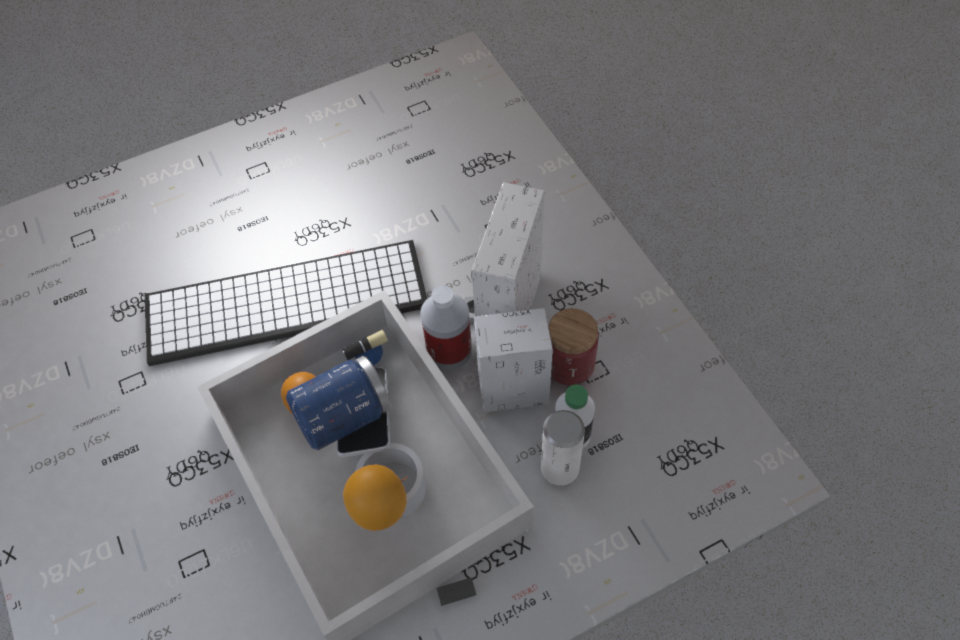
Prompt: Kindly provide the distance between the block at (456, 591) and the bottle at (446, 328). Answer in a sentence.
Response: It's about 1.2 feet.

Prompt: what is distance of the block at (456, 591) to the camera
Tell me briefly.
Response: Approximately 3.8 feet.

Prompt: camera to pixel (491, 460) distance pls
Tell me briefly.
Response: Roughly 3.9 feet from the viewpoint.

